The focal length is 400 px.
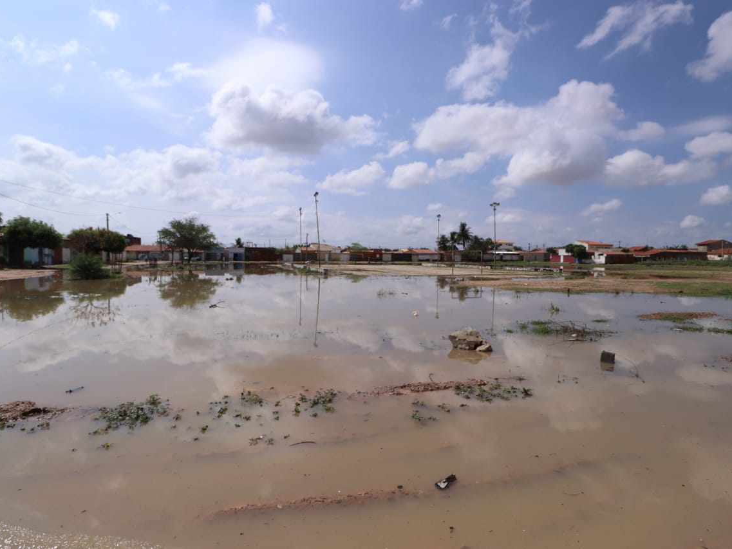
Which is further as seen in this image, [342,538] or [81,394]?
[81,394]

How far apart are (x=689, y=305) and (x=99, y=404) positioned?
24.9 meters

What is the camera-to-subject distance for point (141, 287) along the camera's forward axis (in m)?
27.8

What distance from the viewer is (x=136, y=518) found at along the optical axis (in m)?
4.22

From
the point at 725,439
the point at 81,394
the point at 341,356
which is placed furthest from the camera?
the point at 341,356

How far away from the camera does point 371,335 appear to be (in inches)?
508

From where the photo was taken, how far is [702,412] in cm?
702

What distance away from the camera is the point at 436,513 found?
4.34 metres

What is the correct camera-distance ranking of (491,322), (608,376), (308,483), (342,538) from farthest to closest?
(491,322) > (608,376) > (308,483) > (342,538)

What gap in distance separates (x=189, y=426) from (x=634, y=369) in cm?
966

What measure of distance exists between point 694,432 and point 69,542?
8337mm

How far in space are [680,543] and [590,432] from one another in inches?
92.3

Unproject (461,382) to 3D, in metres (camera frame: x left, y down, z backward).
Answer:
(-2.03, 2.30, -8.47)

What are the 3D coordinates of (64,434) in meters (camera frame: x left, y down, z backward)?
(4.47, 2.38, -5.96)

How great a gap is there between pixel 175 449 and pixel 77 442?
4.79 feet

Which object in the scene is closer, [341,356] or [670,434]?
[670,434]

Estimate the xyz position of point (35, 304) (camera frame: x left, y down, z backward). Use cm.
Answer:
(1509, 137, -1838)

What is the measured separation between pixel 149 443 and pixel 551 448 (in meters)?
5.77

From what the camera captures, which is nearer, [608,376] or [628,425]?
[628,425]

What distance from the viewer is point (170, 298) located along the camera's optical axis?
21.6m

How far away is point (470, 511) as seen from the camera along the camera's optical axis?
4391 millimetres

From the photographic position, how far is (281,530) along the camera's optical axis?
161 inches

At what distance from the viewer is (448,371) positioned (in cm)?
930
